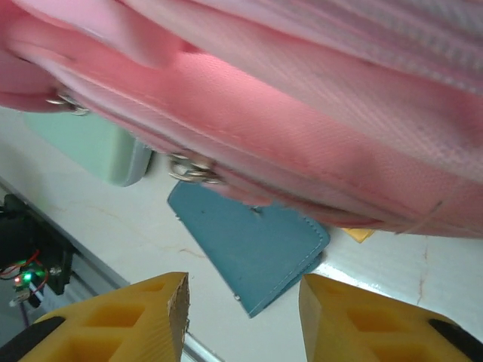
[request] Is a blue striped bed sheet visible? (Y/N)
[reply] N
